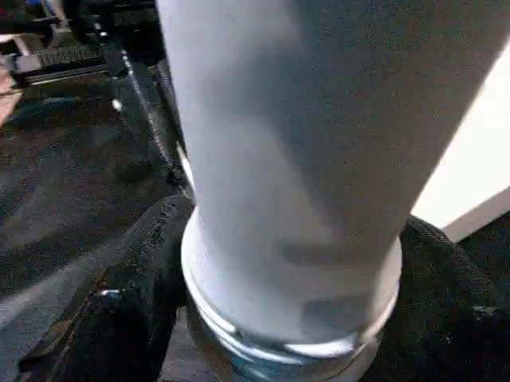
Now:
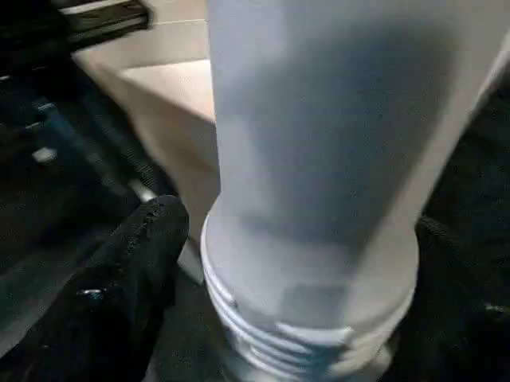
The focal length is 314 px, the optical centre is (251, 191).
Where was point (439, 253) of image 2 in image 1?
on the gripper
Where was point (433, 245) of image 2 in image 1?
on the gripper
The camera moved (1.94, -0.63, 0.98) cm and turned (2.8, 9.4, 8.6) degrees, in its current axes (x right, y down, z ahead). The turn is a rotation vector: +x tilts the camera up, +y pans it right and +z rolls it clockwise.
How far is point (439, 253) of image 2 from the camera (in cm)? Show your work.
Same point in image 1: it moves with the camera, so can't triangulate
Depth ≈ 6.9 cm
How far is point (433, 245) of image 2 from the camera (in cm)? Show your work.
Same point in image 1: it moves with the camera, so can't triangulate
Depth ≈ 7.1 cm
